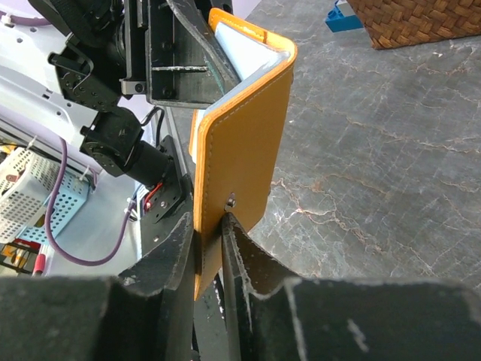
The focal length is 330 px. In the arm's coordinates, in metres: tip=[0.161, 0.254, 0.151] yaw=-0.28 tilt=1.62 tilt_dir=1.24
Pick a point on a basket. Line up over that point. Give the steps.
Basket: at (403, 22)
Going straight down, the gripper lands at: (354, 308)
Error right in the image ≈ 0.130 m
Error up in the image ≈ 0.206 m
Image right, in the arm's axes = (cos(yaw), sin(yaw)) = (cos(-0.28), sin(-0.28)) = (0.961, -0.276)
Image up, in the arm's axes = (-sin(yaw), cos(yaw)) = (0.276, 0.961)
Move = error right * image right + error up * image up = 0.130 * (0.961, -0.276) + 0.206 * (0.276, 0.961) = (0.182, 0.162) m
New position = tip + move = (0.161, 0.254) + (0.182, 0.162) = (0.343, 0.416) m
Length of the move = sqrt(0.182^2 + 0.162^2) = 0.244 m
Lined up already (within 0.02 m)? 0.244 >= 0.02, so no
